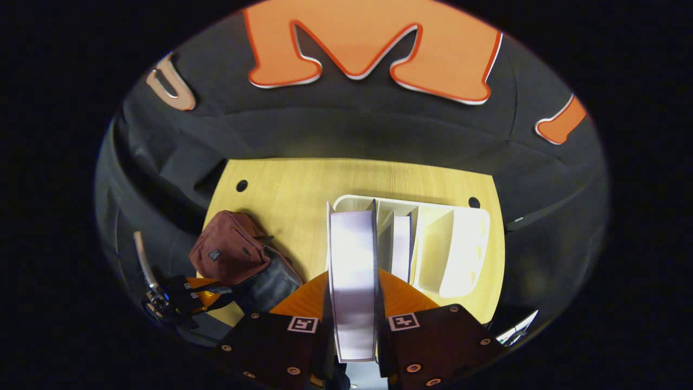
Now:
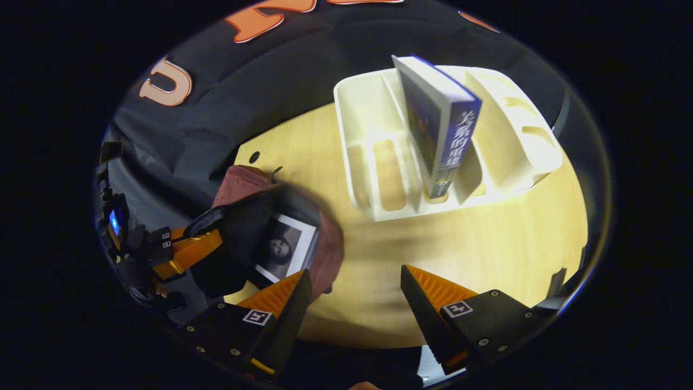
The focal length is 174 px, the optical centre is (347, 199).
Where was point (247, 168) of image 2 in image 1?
[238, 217]
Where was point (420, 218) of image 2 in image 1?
hidden
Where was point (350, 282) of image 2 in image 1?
hidden
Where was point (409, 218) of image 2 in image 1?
hidden
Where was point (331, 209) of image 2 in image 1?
[303, 267]
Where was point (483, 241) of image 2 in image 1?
hidden
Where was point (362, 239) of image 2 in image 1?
hidden
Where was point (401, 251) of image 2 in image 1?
hidden
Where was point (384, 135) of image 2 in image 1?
hidden
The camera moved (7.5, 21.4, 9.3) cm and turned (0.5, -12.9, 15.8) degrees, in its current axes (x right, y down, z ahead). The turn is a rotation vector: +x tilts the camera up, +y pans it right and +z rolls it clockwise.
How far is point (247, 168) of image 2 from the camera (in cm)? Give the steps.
In image 1: (238, 217)
Lens distortion: too large to triangulate
Depth ≈ 37.5 cm
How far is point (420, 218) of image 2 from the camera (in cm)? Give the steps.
In image 1: hidden, so can't triangulate
Depth ≈ 29.6 cm
